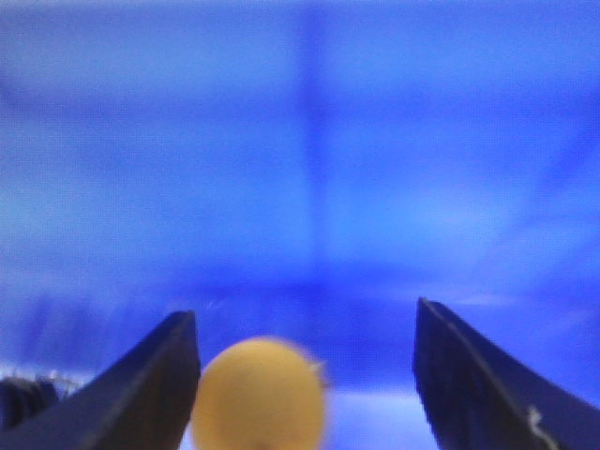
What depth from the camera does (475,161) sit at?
132 millimetres

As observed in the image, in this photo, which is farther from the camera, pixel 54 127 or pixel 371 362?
pixel 371 362

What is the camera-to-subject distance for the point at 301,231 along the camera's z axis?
0.17m

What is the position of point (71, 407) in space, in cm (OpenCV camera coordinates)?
(-3.6, 3.1, 7.4)

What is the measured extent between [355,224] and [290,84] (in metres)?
0.07

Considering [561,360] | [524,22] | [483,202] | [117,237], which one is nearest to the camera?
[524,22]

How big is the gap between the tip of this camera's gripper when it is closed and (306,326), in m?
0.11

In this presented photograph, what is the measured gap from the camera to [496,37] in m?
0.09

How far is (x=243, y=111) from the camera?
0.383 feet

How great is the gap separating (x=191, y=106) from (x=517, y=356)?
18.4 cm

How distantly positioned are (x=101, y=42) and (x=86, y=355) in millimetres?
170

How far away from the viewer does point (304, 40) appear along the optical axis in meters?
0.10

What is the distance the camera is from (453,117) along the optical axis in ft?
0.38

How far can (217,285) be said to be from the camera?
0.744 feet

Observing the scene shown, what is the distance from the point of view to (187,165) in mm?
140

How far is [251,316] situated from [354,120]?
0.446ft

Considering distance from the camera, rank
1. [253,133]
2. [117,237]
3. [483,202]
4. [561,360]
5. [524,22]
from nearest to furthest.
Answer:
1. [524,22]
2. [253,133]
3. [483,202]
4. [117,237]
5. [561,360]

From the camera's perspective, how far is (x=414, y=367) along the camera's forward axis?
0.386 ft

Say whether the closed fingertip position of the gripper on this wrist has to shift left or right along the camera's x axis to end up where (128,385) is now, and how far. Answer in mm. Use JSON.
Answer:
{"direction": "left", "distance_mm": 32}

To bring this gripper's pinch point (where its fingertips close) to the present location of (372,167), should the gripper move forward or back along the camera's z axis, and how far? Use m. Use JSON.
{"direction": "forward", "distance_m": 0.020}

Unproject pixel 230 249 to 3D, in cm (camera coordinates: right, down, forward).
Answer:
(-2.8, 1.5, 19.3)

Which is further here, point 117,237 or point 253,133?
point 117,237

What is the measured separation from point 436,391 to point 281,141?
2.87 inches

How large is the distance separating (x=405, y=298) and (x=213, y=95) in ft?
0.50

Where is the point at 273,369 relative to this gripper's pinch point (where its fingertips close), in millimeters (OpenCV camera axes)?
(-10, 15, 22)

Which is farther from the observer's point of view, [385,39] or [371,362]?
[371,362]

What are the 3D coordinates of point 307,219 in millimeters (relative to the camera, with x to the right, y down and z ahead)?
(4, 2, 167)
